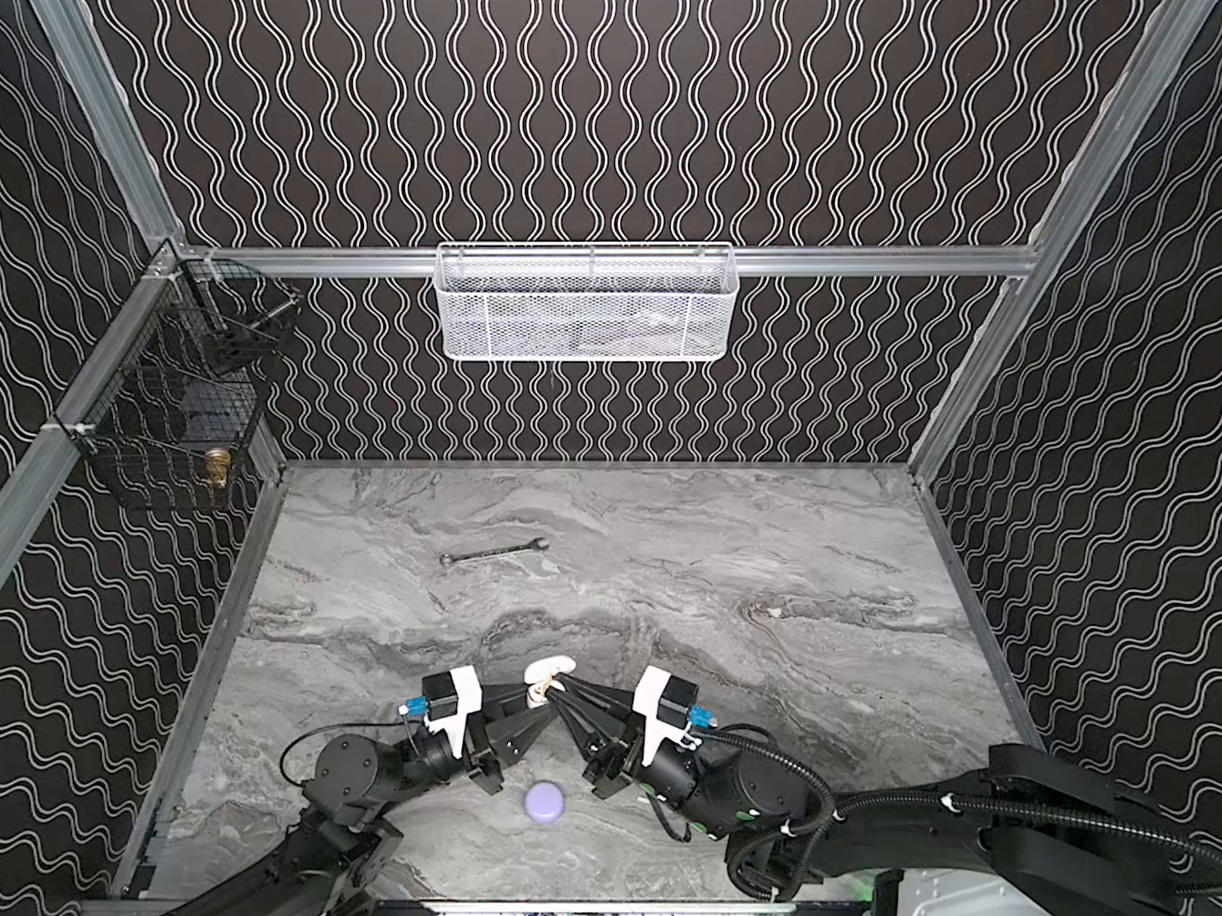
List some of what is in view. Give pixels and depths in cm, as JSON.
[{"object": "steel combination wrench", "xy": [534, 541], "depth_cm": 112.2}, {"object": "purple round charging case", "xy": [545, 799], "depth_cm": 85.3}]
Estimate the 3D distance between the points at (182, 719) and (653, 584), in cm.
72.6
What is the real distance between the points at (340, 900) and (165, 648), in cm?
52.0
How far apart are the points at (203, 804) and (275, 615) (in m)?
0.28
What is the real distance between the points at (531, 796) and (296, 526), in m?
0.61
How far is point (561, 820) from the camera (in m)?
0.84
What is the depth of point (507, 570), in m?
1.09
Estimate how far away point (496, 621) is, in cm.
102.7
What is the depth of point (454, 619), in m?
1.03
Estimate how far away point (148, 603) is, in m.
0.91
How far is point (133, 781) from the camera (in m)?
0.88
